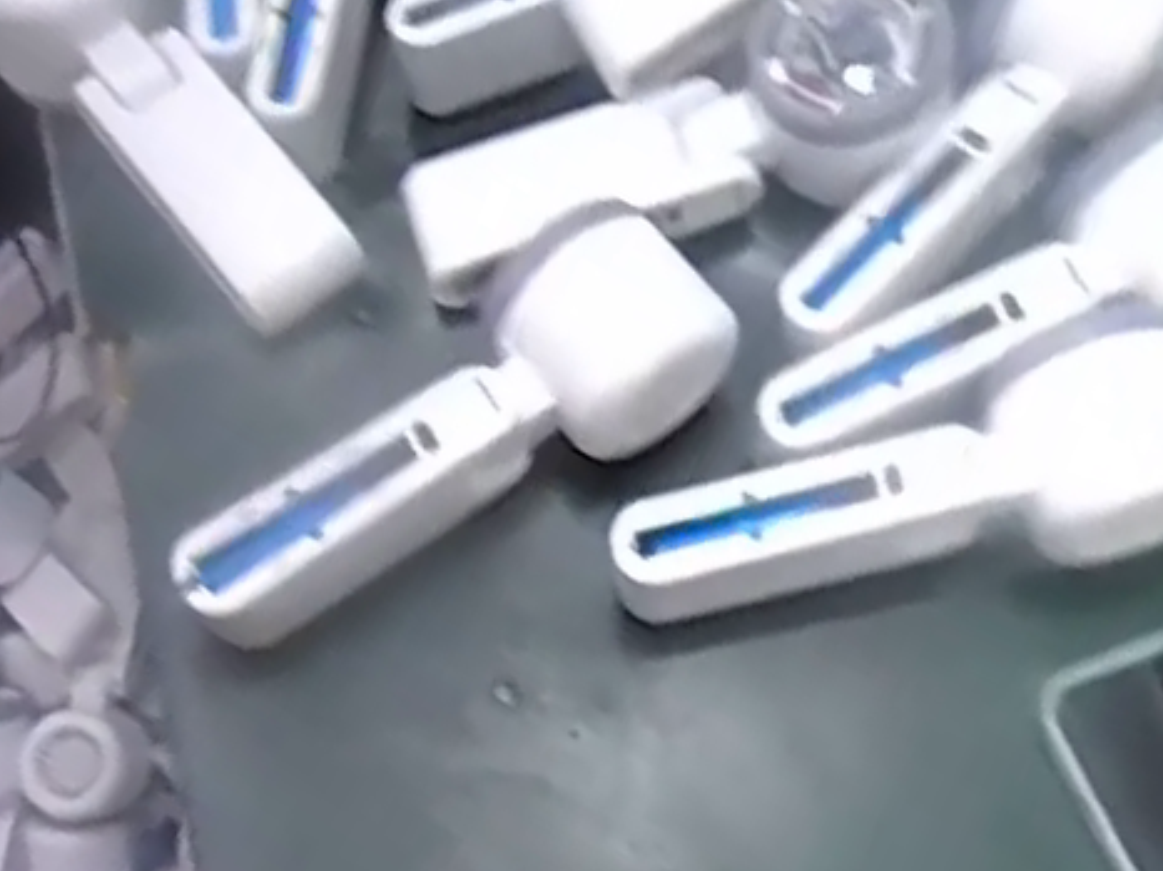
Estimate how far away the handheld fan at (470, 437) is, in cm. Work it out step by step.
Opposite edges: (230, 645), (686, 258)
Real span ≈ 16.8 cm
Apparent span = √((686 - 230)² + (645 - 258)²) = 598 px
Focal length ≈ 1530 px
Distance from the camera = focal length × real span / apparent span = 1530 × 16.8 / 598 = 43.0 cm
